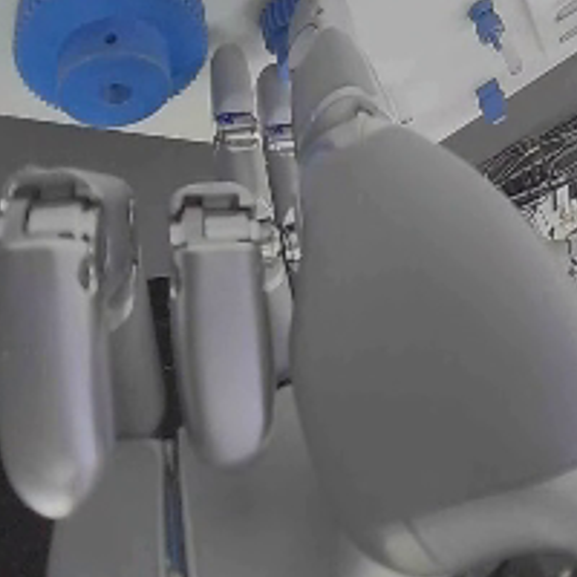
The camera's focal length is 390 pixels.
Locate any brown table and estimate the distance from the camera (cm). I'd need a view that shows the brown table, and this one doesn't.
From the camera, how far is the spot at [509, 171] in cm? The spot at [509, 171] has a depth from the camera of 57.9 cm.
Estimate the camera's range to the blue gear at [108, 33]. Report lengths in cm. The blue gear at [108, 33] has a depth from the camera of 9.4 cm.
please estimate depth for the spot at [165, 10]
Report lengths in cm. As far as I can tell, the spot at [165, 10] is 9.8 cm from the camera.
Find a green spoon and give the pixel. I'd need a view that shows the green spoon, and this one doesn't.
